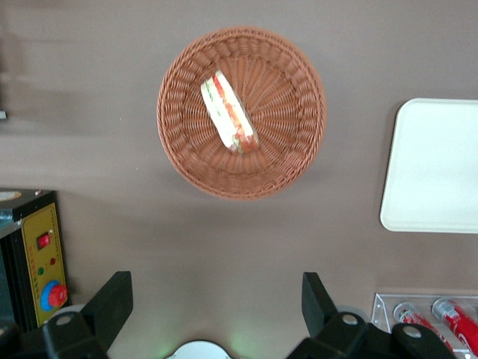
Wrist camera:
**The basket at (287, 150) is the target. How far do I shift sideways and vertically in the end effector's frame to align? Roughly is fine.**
right: 10cm and up: 5cm

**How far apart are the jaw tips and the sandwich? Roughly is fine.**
34cm

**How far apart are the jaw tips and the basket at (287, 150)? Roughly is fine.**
42cm

